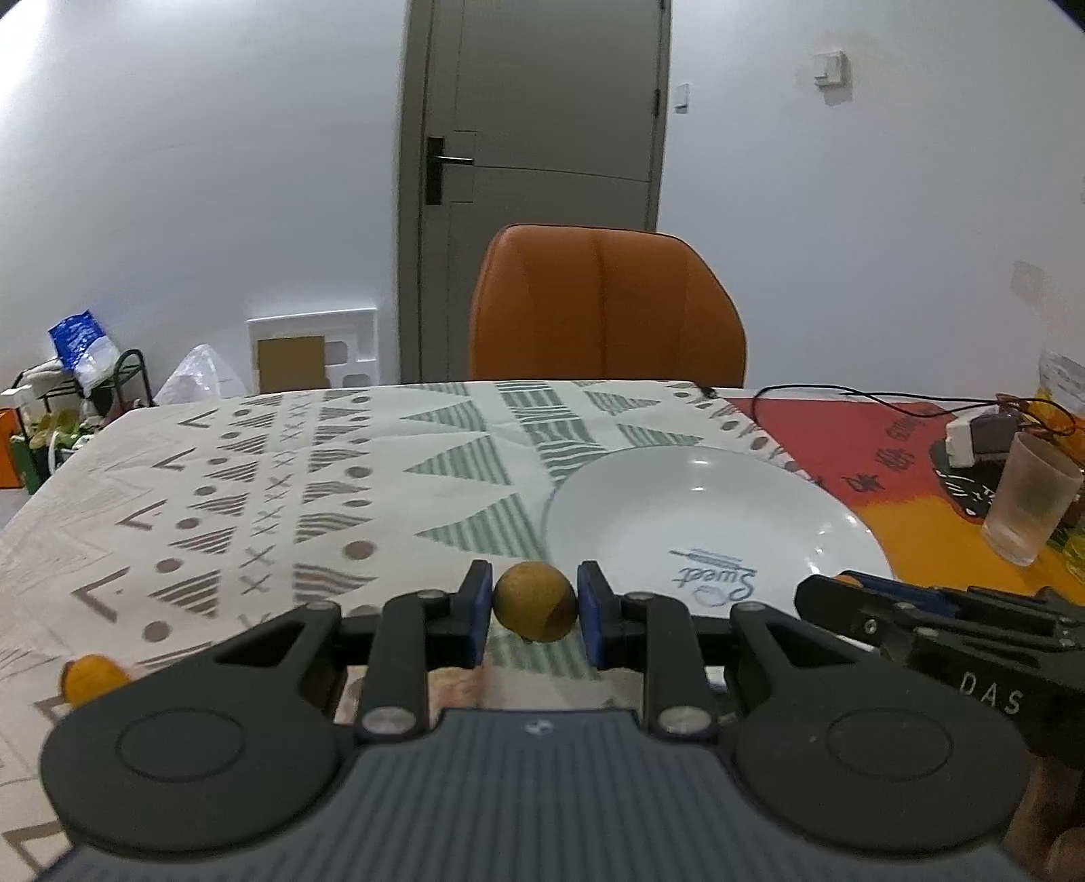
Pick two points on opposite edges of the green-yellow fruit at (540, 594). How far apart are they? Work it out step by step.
Actual size ≈ 2.0 cm
Edges: (516, 633), (556, 570)
Size in pixels = √((556 − 516)² + (633 − 570)²) = 75 px
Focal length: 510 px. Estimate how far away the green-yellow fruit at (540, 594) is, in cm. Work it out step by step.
Distance from the camera = focal length × actual size / size in pixels = 510 × 2.0 / 75 = 13.6 cm
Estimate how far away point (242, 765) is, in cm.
4.4
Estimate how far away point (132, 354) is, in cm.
135.8
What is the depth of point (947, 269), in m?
0.617
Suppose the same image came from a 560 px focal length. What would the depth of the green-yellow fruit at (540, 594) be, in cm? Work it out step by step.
Distance from the camera = focal length × actual size / size in pixels = 560 × 2.0 / 75 = 14.9 cm
